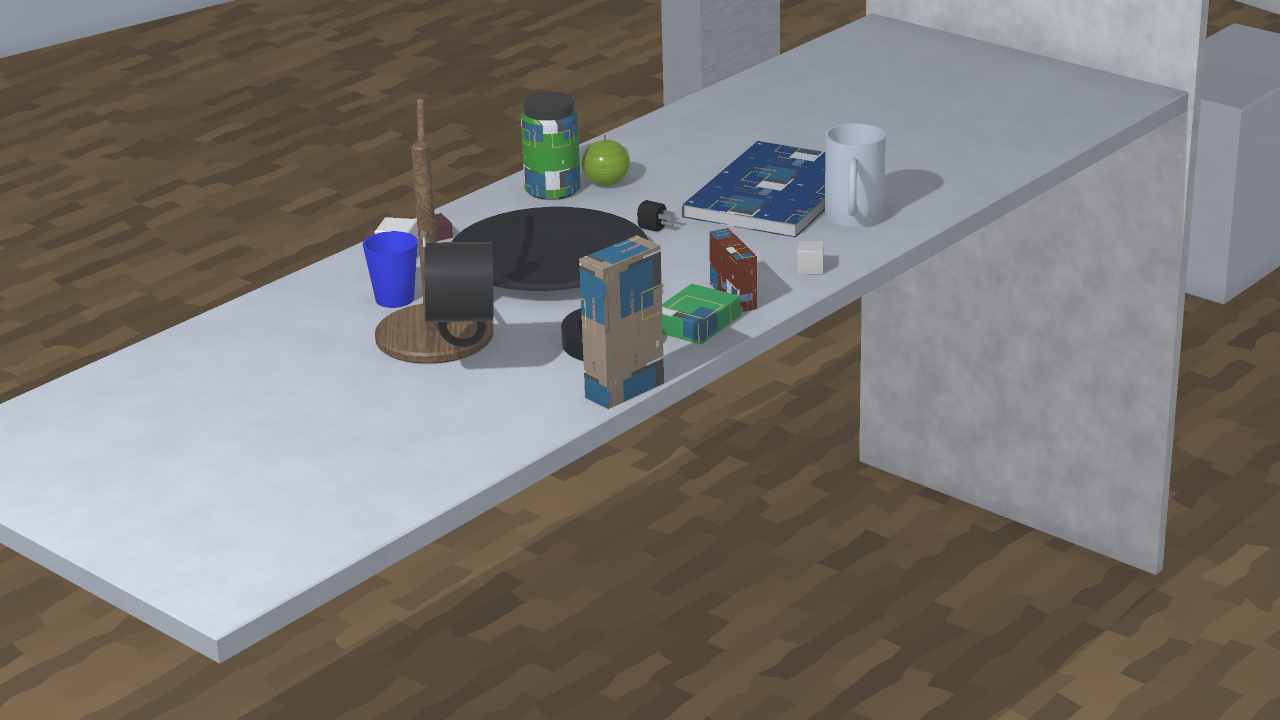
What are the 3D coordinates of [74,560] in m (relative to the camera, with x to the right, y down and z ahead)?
(-0.570, 0.202, 2.488)

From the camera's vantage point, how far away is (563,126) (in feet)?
10.544

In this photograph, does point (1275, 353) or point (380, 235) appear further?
point (1275, 353)

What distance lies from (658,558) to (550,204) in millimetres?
925

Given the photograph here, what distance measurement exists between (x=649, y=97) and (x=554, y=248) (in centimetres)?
274.7

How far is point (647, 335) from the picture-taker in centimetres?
274.6

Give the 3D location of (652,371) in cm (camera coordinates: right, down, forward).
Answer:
(1.4, 1.3, 277.1)

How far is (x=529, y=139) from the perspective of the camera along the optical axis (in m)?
3.228

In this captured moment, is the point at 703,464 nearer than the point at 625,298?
No

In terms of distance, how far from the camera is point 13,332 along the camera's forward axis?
4.797 m

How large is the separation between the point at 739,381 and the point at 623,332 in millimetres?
1828

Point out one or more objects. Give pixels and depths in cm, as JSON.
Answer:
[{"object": "box", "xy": [733, 267], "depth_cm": 293.1}]

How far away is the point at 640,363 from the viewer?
2753 mm

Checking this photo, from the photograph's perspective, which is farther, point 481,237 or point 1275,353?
point 1275,353

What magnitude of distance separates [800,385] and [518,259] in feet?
4.924

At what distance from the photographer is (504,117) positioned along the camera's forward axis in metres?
5.730

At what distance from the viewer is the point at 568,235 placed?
10.331 feet

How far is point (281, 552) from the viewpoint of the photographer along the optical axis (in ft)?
8.173
